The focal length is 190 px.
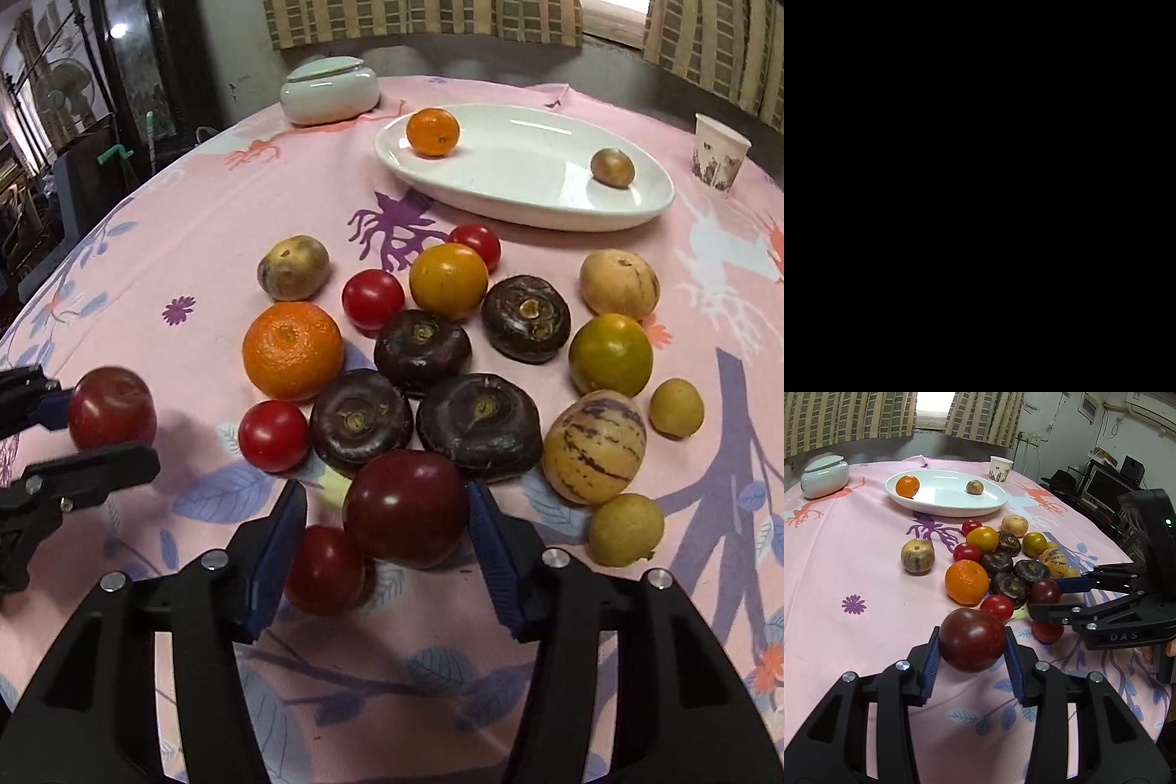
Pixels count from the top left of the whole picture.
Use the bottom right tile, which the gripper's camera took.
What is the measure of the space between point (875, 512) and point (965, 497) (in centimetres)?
19.3

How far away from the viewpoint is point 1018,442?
1.01 m

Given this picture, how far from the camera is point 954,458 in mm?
962

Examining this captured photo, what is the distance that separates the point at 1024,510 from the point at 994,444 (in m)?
0.75

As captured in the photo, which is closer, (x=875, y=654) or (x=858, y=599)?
(x=875, y=654)

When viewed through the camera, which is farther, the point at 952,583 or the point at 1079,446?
the point at 1079,446

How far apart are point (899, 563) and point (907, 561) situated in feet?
0.09

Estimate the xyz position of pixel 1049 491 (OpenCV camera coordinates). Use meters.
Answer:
(0.563, -0.770, 1.266)

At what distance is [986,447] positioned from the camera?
38.07 inches

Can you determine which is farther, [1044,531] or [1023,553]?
[1044,531]

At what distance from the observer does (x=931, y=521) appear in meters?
0.27

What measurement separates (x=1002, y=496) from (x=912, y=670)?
1.240 ft

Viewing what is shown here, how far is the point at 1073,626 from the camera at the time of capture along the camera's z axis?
0.13 m

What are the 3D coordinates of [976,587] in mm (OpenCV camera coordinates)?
(-3, 0, 172)

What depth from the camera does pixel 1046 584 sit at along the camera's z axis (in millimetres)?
185

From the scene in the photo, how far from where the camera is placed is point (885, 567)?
0.630ft

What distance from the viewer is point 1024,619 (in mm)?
191
